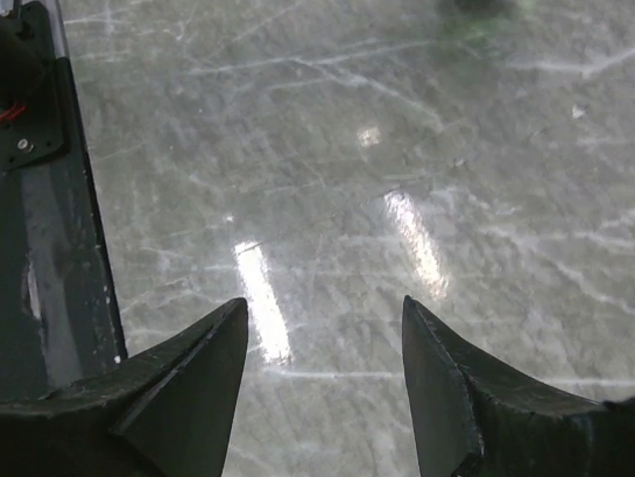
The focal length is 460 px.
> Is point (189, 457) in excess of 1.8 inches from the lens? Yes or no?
Yes
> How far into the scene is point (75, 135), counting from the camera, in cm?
Approx. 45.8 centimeters
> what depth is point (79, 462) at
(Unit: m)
Approx. 0.057 meters
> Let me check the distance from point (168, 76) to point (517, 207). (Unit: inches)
Approx. 13.8 inches
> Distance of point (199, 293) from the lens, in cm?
Approx. 38.2 centimeters
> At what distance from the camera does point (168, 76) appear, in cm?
Approx. 46.1 centimeters
